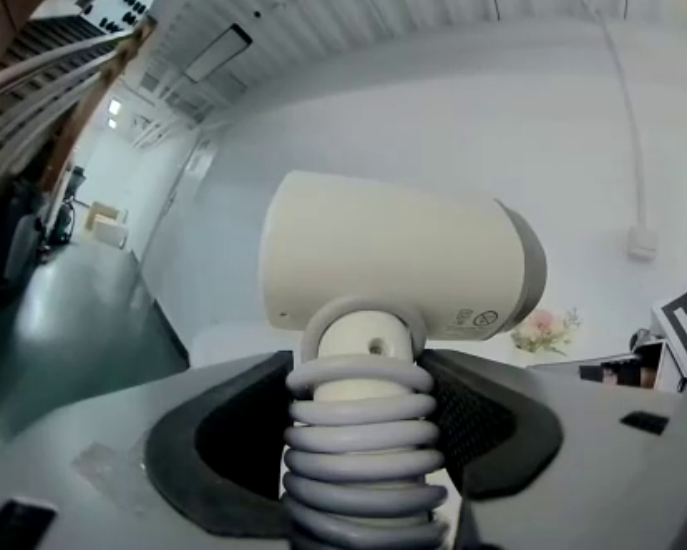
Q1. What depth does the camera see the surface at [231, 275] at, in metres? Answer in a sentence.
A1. From the viewpoint of this photo, the surface at [231, 275] is 1.47 m away.

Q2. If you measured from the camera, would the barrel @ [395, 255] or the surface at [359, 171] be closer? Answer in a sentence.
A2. When the barrel @ [395, 255] and the surface at [359, 171] are compared by distance to the camera, the closer is the barrel @ [395, 255].

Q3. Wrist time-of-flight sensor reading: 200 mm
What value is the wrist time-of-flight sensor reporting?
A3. The wrist time-of-flight sensor is reporting 200 mm.

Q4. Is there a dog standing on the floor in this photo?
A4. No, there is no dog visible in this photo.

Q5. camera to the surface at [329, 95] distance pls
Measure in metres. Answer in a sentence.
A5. The z-distance from the camera to the surface at [329, 95] is 1.38 m.

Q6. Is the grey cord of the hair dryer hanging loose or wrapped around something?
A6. The grey cord is wrapped around the handle of the hair dryer.

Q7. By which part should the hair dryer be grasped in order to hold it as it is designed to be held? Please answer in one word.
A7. Handle

